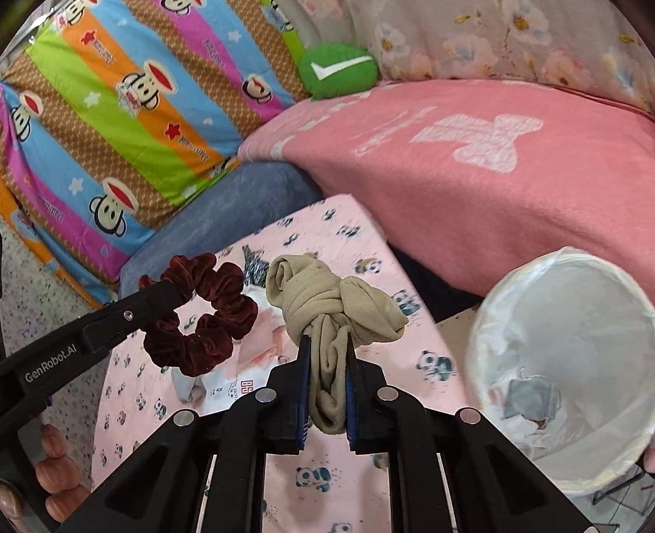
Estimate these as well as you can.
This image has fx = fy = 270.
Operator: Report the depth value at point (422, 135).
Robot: 45.0 centimetres
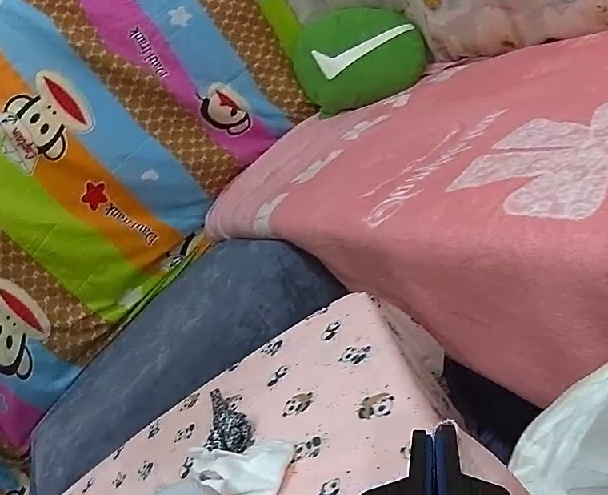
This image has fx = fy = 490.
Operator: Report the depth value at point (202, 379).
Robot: 81.9 centimetres
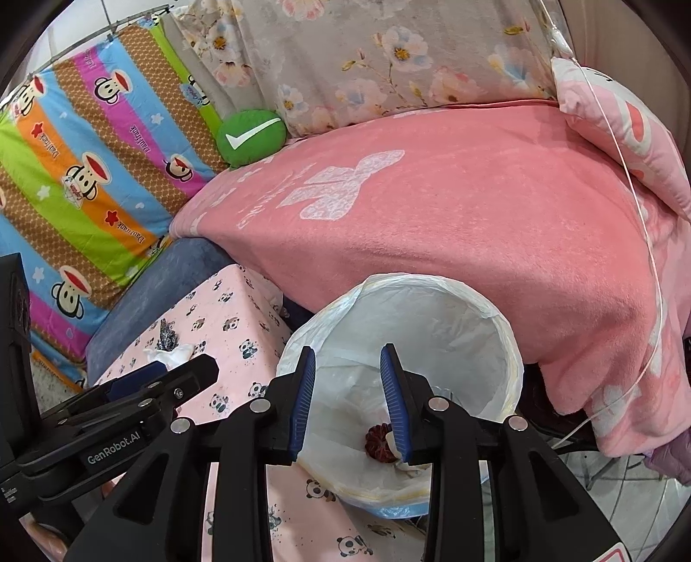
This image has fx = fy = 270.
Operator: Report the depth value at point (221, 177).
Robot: 108.2 centimetres
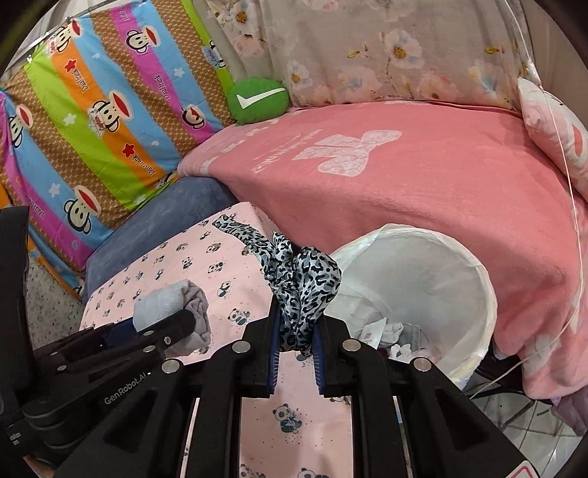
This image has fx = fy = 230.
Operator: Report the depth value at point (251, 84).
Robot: 108.7 centimetres
